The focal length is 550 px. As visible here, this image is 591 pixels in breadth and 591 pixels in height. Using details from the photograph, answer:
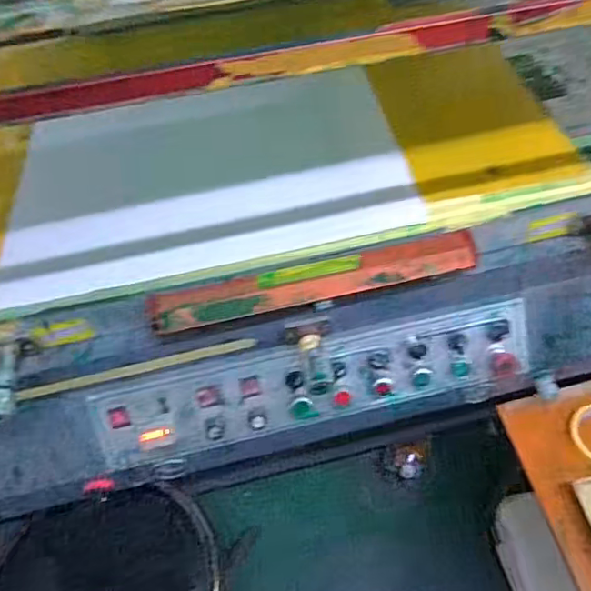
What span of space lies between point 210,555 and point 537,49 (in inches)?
39.69

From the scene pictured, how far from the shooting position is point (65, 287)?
0.76 meters

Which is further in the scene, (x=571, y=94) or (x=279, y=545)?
(x=279, y=545)

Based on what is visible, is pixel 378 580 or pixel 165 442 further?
pixel 378 580

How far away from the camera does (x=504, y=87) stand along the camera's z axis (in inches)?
32.10

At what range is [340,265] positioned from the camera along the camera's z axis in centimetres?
67.4

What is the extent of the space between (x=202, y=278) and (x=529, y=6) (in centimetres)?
46.1

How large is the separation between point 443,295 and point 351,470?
773 mm

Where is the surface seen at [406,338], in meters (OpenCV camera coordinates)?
(0.157, 0.059, 0.775)

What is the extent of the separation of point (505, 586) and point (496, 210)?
924mm

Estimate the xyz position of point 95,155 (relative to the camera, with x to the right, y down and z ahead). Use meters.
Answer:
(-0.280, -0.199, 0.795)

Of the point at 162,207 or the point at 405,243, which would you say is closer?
the point at 405,243

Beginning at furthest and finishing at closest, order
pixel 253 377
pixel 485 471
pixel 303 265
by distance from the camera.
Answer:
1. pixel 485 471
2. pixel 253 377
3. pixel 303 265

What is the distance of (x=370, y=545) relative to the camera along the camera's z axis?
52.85 inches

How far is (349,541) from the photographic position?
53.18 inches

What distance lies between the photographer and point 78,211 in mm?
793

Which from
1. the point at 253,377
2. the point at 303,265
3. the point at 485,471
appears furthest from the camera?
the point at 485,471

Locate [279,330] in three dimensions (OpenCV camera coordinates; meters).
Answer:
(-0.019, 0.044, 0.726)

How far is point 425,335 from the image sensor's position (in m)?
0.78

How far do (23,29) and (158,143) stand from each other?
0.47 metres

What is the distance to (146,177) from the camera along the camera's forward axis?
82.7 cm

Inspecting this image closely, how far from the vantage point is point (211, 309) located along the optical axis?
665 mm

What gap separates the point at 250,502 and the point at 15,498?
612mm
